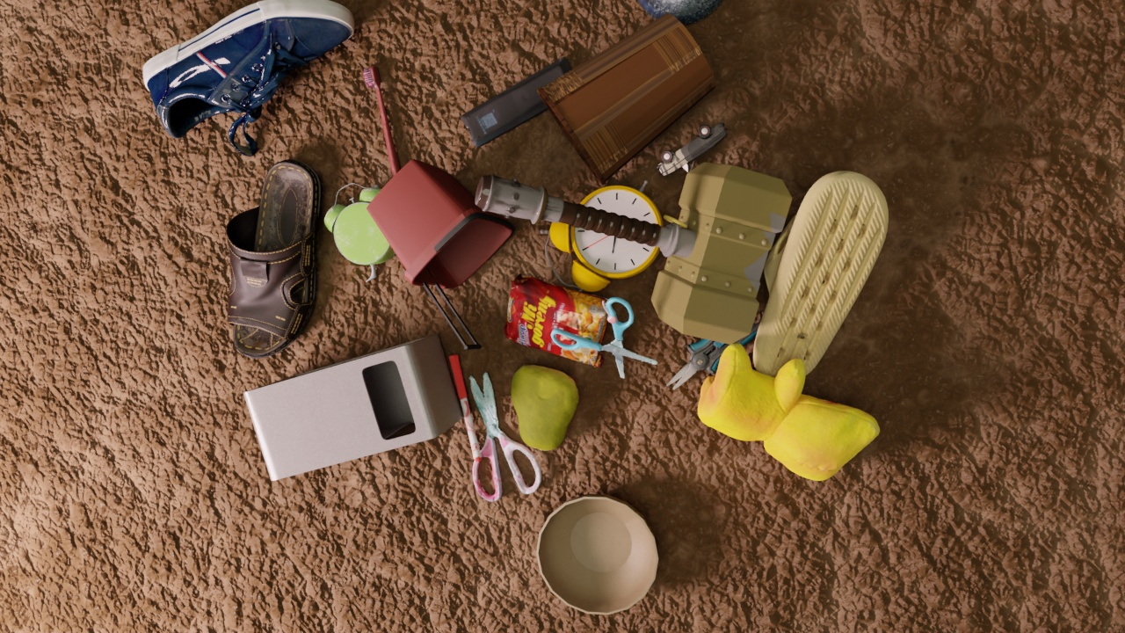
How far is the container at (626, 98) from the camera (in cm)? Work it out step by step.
Edges: (566, 137), (698, 43)
Actual size across the line of sight ≈ 18.6 cm
Size in pixels = √((698 - 566)² + (137 - 43)²) = 162 px
Focal length ≈ 810 px
Depth = focal length × actual size / size in pixels = 810 × 18.6 / 162 = 93.0 cm
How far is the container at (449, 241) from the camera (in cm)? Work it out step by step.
Edges: (382, 188), (480, 267)
Actual size across the line of sight ≈ 15.1 cm
Size in pixels = √((480 - 382)² + (267 - 188)²) = 126 px
Depth = focal length × actual size / size in pixels = 810 × 15.1 / 126 = 97.1 cm
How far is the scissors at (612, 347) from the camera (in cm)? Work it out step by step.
Edges: (552, 342), (630, 305)
Actual size across the line of sight ≈ 10.2 cm
Size in pixels = √((630 - 552)² + (342 - 305)²) = 86 px
Depth = focal length × actual size / size in pixels = 810 × 10.2 / 86 = 96.1 cm
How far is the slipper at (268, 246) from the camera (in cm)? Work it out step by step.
Edges: (278, 162), (267, 356)
Actual size across the line of sight ≈ 25.2 cm
Size in pixels = √((278 - 267)² + (356 - 162)²) = 194 px
Depth = focal length × actual size / size in pixels = 810 × 25.2 / 194 = 105.2 cm
